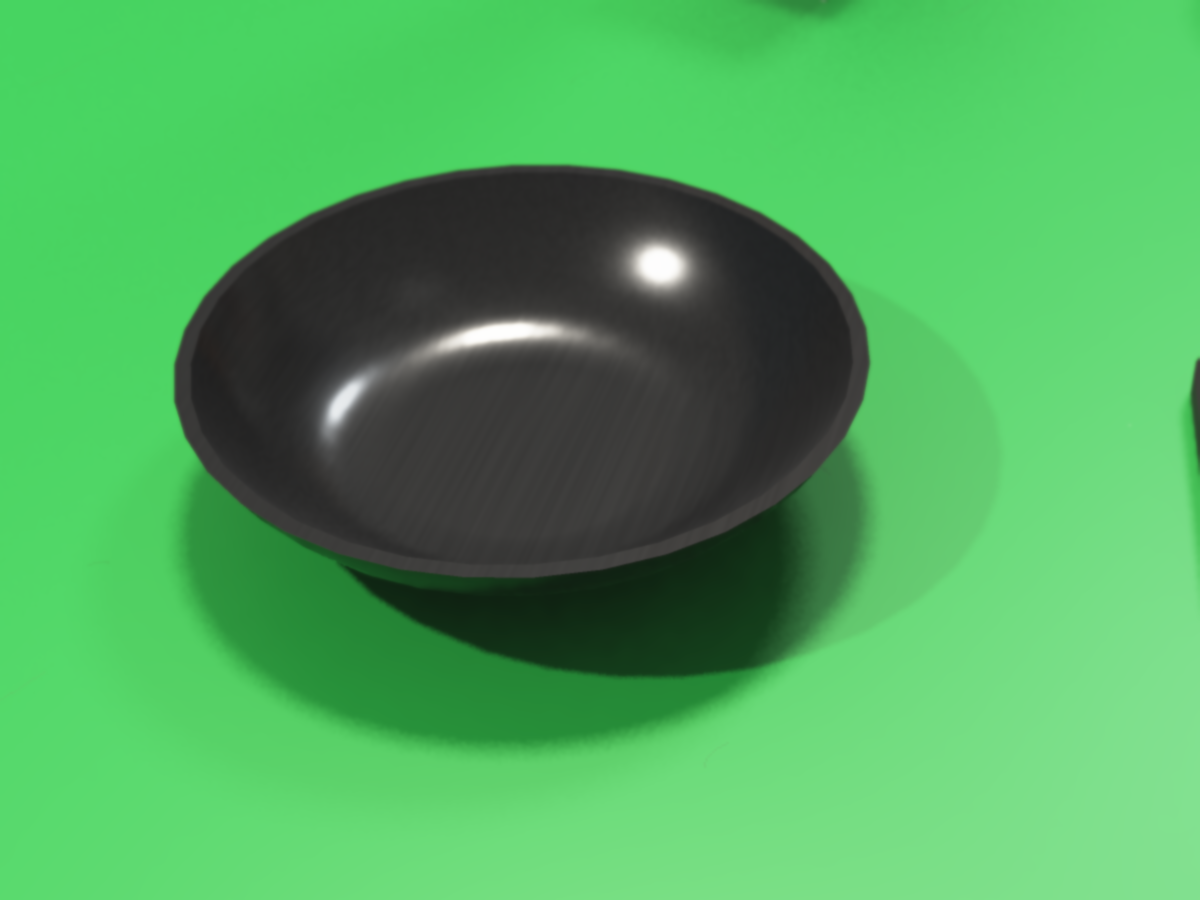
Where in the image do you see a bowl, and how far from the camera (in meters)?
(521, 376), 0.426 meters

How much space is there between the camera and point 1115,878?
0.333 meters

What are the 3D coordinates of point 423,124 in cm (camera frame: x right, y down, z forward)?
(-3.9, -7.2, 50.7)

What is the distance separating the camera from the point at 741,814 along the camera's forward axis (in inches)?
13.57

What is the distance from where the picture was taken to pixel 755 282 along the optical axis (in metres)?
0.423

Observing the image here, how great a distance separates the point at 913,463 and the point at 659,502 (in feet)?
0.159

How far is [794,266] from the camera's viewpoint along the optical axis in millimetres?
417

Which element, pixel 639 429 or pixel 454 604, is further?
pixel 639 429

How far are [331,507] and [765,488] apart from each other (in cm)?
7.5

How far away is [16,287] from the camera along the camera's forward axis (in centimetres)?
46.0

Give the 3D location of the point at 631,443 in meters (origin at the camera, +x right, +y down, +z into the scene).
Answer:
(0.006, -0.001, 0.409)

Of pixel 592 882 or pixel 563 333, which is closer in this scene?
pixel 592 882

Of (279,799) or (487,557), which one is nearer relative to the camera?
(279,799)

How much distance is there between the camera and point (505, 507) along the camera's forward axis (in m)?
0.396

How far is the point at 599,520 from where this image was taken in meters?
0.393

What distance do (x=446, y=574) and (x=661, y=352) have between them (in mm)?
94

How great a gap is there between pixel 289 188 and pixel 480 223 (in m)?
0.065

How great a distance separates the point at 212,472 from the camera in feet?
1.214
